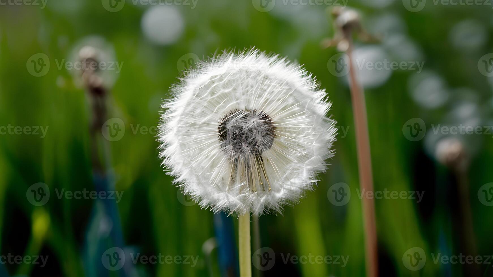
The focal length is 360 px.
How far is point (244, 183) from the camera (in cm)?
8.7
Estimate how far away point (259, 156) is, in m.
0.09
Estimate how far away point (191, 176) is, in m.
0.09
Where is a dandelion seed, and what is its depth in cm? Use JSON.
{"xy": [246, 132], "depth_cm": 8.8}
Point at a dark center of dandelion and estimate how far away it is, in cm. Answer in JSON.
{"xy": [246, 132], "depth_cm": 8.8}
